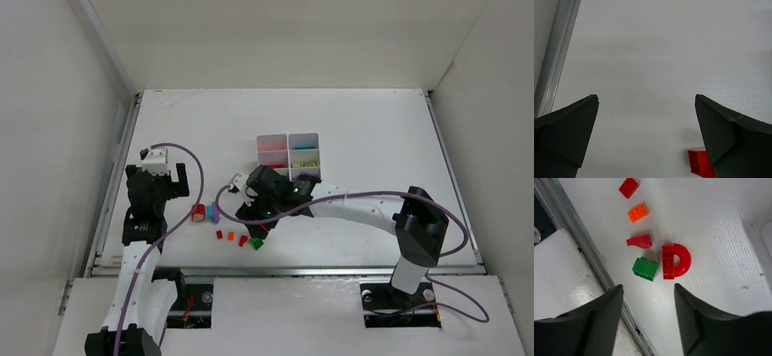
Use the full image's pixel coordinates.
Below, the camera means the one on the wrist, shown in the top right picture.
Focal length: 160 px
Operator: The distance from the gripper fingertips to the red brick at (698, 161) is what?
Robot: about 0.130 m
